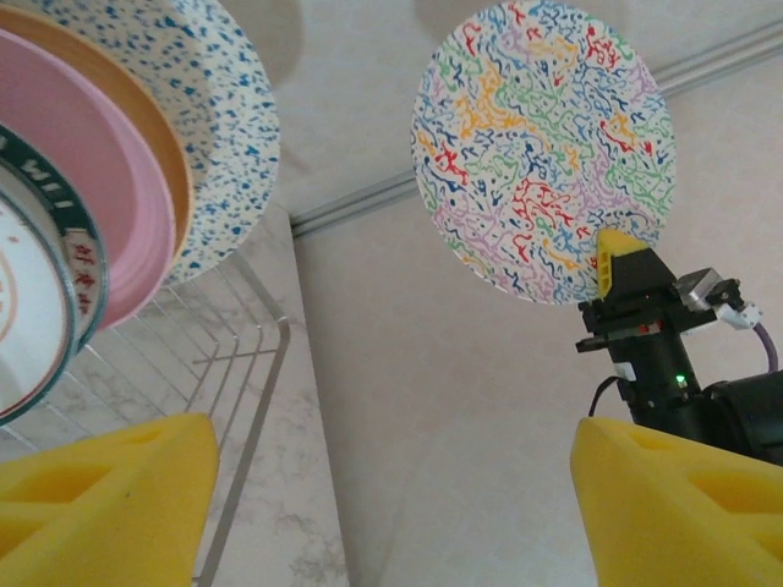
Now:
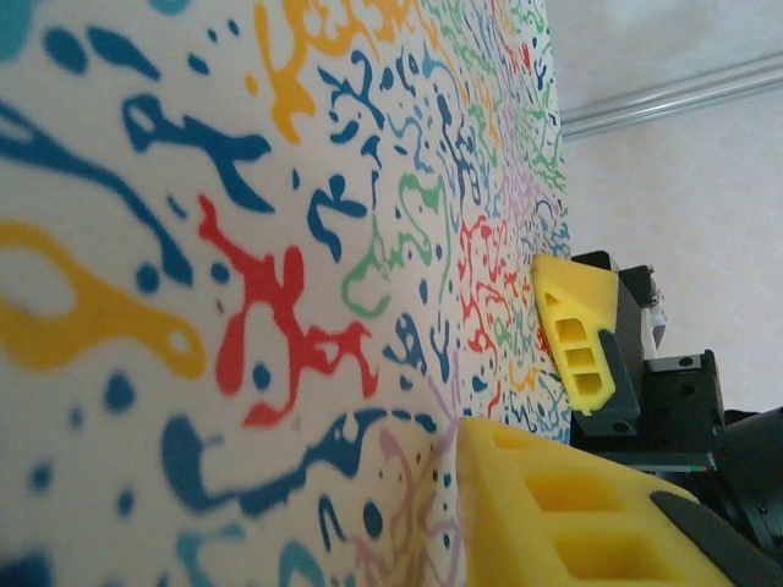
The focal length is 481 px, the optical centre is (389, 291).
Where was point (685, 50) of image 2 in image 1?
[637, 51]
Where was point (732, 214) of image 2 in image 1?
[703, 190]
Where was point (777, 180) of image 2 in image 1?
[739, 154]
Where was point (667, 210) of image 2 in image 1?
hidden
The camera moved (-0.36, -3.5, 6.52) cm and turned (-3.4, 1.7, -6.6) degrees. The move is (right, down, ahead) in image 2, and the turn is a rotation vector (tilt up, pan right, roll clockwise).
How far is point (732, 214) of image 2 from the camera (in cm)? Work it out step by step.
Same point in image 1: (703, 190)
Lens distortion: small
Without the rotation = (703, 190) rotated by (3.4, -1.7, 6.6) degrees = (698, 198)
Disparity in x = 698 - 732 = -34 px
Pixels from centre = 698 - 389 = 309 px
Depth = (focal length * move right - pixels from centre * move ahead) / disparity = (481 * (-0.36) - 309 * 6.52) / (-34) = (-173.16 - 2014.68) / (-34) = -2187.84 / (-34) = 64.3 cm
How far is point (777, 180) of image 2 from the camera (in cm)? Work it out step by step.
Same point in image 1: (739, 154)
Lens distortion: small
Without the rotation = (739, 154) rotated by (3.4, -1.7, 6.6) degrees = (738, 166)
Disparity in x = 738 - 777 = -39 px
Pixels from centre = 738 - 389 = 349 px
Depth = (focal length * move right - pixels from centre * move ahead) / disparity = (481 * (-0.36) - 349 * 6.52) / (-39) = (-173.16 - 2275.48) / (-39) = -2448.64 / (-39) = 62.8 cm
